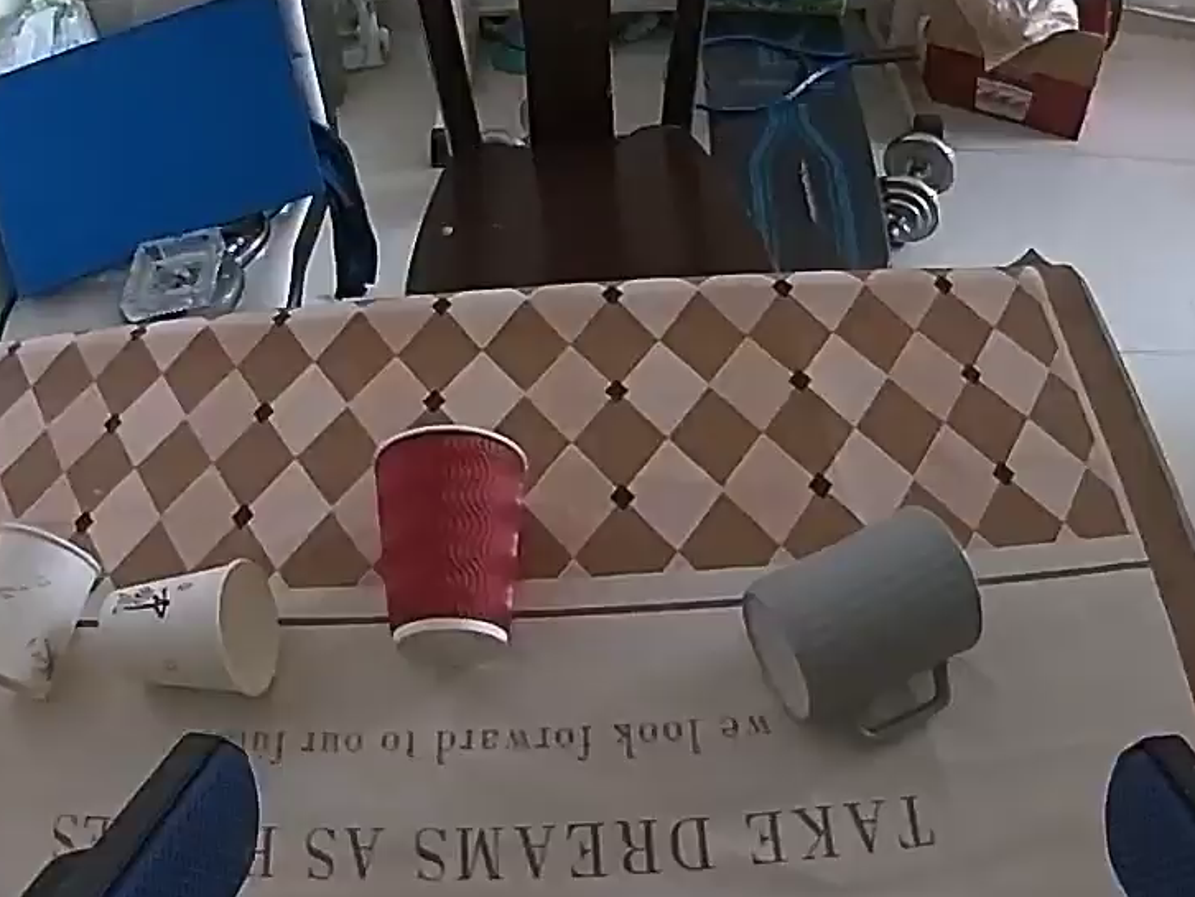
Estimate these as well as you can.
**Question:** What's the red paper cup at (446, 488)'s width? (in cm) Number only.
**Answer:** 7.5

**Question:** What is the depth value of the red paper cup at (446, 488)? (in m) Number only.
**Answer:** 0.536

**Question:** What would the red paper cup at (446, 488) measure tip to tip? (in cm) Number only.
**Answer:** 12.9

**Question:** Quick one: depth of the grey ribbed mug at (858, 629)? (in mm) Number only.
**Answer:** 488

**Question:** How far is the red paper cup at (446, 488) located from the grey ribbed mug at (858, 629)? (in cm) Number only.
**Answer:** 22.8

